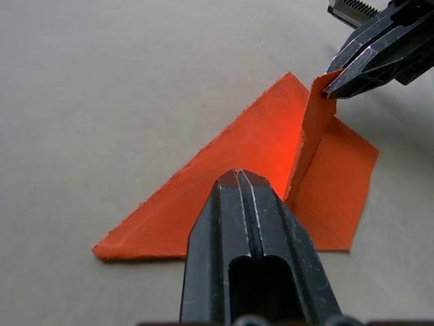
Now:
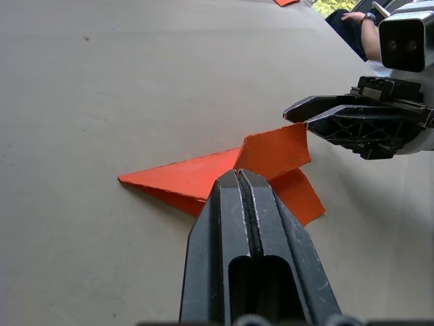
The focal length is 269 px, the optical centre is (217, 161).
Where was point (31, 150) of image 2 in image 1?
out of view
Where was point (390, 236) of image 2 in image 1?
out of view
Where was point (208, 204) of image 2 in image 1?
on the gripper
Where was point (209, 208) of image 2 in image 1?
on the gripper
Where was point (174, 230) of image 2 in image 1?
[162, 280]
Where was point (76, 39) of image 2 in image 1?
out of view
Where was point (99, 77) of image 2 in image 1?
out of view
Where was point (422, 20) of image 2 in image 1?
out of view
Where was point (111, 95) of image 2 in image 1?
out of view
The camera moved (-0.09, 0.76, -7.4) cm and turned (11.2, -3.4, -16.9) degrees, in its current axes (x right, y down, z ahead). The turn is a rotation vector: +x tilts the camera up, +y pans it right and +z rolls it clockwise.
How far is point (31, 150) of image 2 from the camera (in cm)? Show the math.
Same point in image 1: out of view, so can't triangulate
Depth ≈ 13.5 cm
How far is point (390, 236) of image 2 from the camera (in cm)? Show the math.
Same point in image 1: out of view, so can't triangulate
Depth ≈ 24.0 cm
